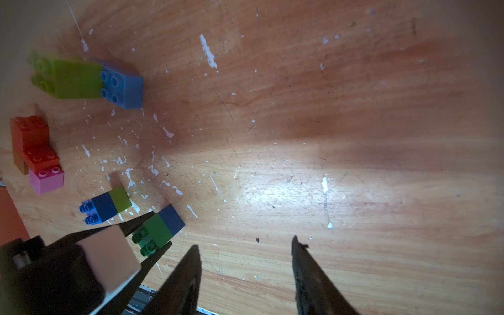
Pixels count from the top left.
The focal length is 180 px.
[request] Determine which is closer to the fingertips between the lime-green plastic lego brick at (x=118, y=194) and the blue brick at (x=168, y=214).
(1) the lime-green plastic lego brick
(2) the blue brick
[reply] 2
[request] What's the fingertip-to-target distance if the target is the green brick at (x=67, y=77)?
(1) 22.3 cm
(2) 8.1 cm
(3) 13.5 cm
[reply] 1
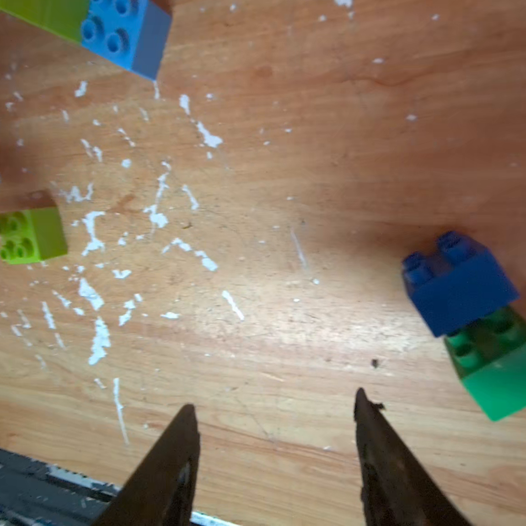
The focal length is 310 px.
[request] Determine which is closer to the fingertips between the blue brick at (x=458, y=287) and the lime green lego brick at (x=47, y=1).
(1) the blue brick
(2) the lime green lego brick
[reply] 1
